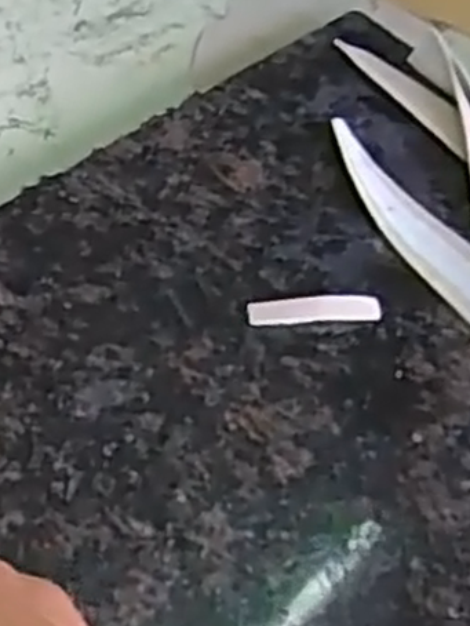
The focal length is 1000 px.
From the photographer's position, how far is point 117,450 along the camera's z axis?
1.114 ft

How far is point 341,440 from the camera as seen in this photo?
1.160 feet

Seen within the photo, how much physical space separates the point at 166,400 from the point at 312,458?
5.2cm

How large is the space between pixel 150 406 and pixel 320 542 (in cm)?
7.0

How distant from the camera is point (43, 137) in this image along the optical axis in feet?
1.459

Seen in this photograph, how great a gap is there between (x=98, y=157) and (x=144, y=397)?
11.3 cm

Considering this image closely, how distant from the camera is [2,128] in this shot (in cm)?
44.4

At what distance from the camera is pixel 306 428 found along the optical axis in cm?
35.5

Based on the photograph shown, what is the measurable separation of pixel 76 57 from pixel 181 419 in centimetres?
21.6

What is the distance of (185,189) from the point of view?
406 mm

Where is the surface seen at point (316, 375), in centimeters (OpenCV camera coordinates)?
(2.8, 2.1, 36.6)

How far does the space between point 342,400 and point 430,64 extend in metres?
0.181

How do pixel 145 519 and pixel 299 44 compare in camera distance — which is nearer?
pixel 145 519

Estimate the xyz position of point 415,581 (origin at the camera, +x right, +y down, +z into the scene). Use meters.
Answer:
(0.055, 0.081, 0.331)

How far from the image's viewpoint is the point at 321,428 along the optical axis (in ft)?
1.167

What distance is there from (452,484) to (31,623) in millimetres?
198

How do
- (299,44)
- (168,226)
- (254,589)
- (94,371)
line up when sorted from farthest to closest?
(299,44), (168,226), (94,371), (254,589)

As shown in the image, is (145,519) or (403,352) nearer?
(145,519)

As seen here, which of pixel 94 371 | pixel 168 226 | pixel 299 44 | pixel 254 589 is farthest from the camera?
pixel 299 44

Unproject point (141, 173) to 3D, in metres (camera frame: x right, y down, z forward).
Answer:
(-0.038, -0.057, 0.407)

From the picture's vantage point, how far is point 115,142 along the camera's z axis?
417mm

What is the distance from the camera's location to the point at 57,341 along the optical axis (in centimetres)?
36.0

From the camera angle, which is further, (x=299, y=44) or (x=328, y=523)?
(x=299, y=44)
